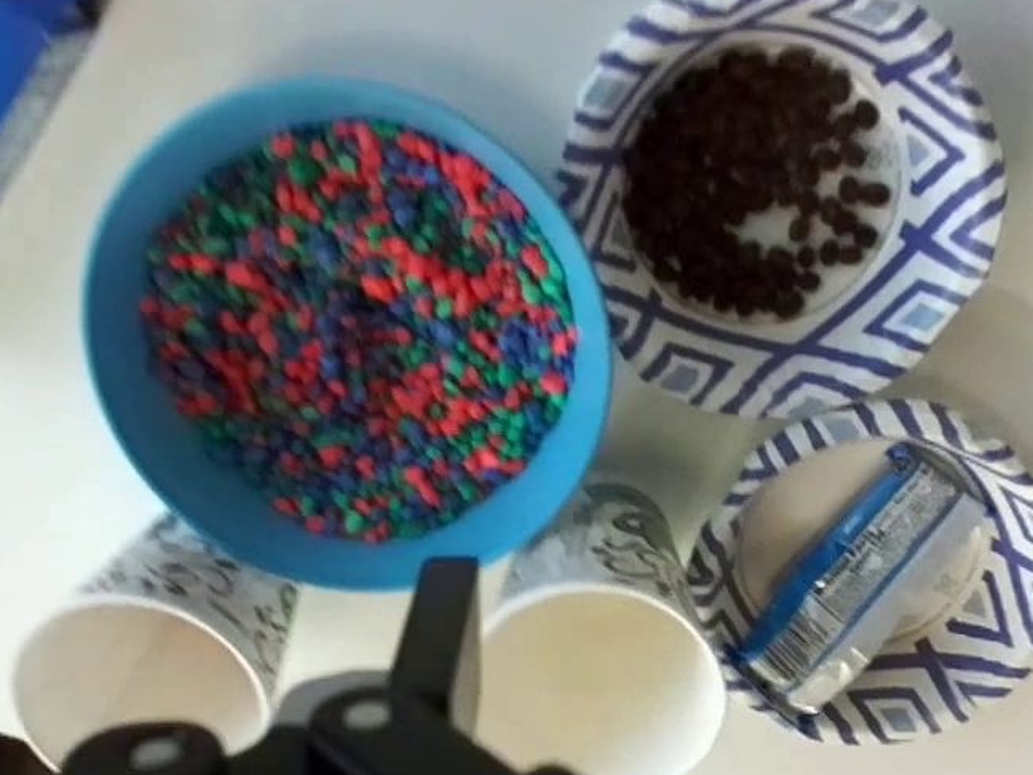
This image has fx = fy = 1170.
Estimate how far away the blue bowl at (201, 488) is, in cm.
39.8
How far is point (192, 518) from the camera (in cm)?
41.5
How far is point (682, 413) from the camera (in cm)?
46.8
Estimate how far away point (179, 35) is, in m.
0.410
